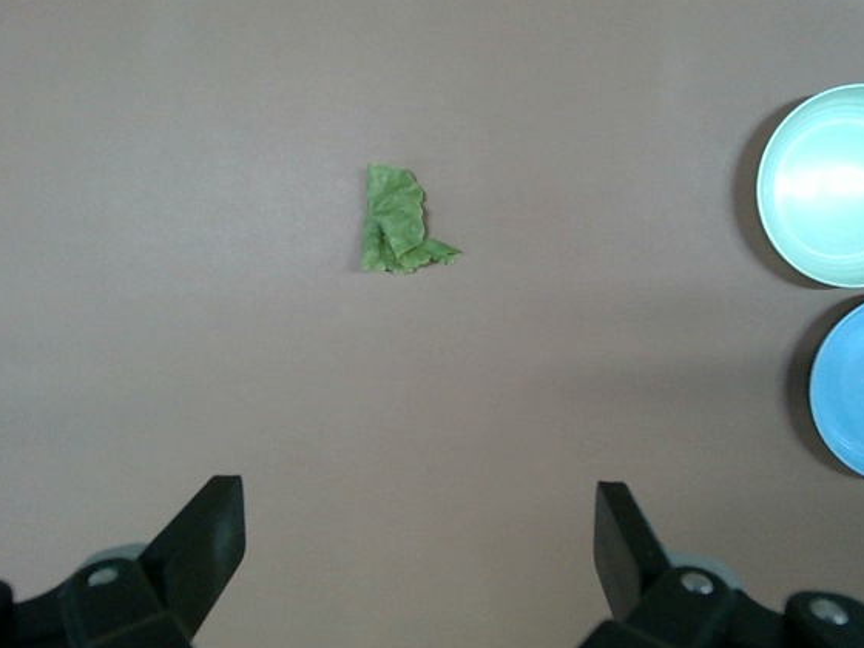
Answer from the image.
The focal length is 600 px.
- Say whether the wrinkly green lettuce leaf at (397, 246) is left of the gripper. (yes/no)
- yes
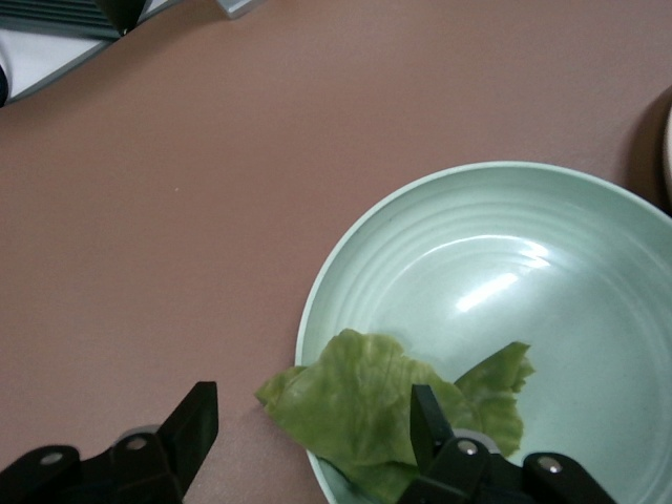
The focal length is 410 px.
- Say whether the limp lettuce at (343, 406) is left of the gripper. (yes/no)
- no
